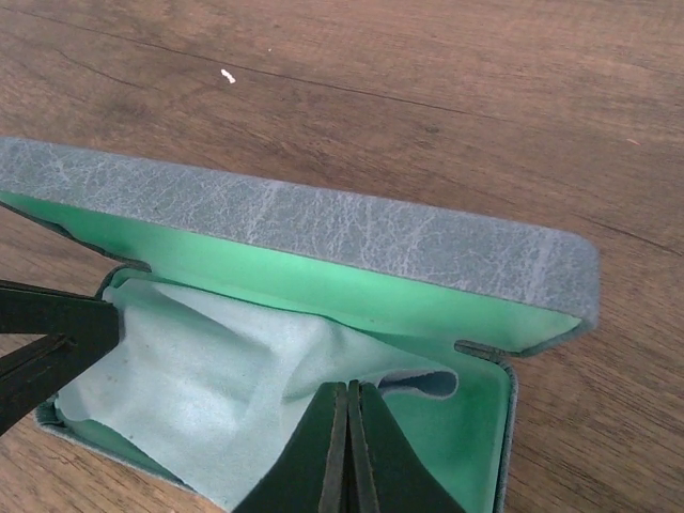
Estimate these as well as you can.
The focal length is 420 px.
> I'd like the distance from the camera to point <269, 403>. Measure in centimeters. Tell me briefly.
The z-distance from the camera to point <269, 403> is 13.4 centimeters.
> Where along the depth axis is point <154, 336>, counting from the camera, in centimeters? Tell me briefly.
The camera sees point <154, 336> at a depth of 14.5 centimeters.
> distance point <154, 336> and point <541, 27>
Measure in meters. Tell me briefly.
The estimated distance from point <541, 27> to point <154, 336> is 0.234 meters.
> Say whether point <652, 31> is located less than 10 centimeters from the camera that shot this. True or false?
false
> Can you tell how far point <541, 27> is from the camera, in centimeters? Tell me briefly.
Along the camera's viewing axis, point <541, 27> is 21.4 centimeters out.
